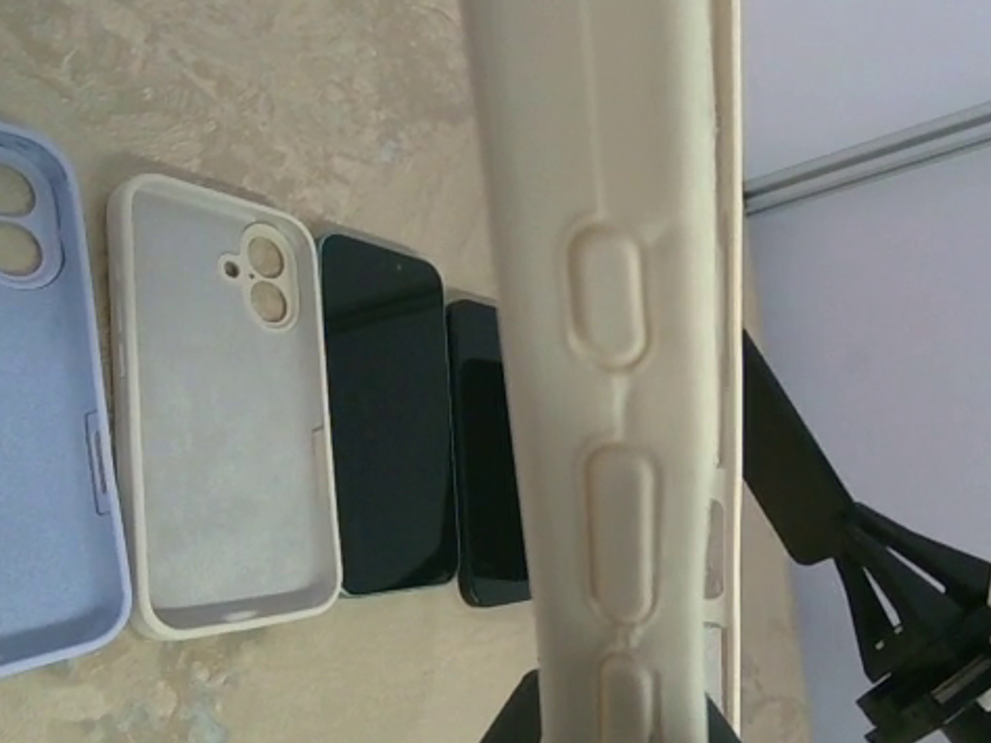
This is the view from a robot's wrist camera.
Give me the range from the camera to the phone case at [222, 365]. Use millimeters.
approximately 283 mm

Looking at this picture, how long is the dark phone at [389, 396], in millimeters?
approximately 145 mm

